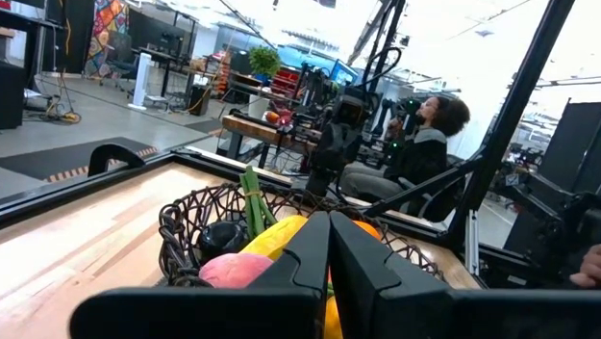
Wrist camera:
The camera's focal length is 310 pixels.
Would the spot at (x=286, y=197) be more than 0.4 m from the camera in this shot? Yes
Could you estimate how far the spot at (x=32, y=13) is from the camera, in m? 3.443 m
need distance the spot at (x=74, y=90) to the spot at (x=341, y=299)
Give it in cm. 618.6 cm
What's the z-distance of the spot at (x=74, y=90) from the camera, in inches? 194.9 in
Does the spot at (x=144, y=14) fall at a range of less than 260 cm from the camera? No
